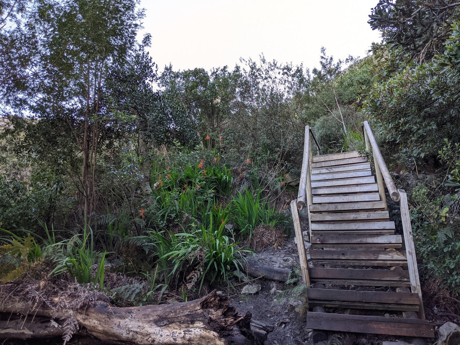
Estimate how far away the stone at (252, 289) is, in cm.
409.4
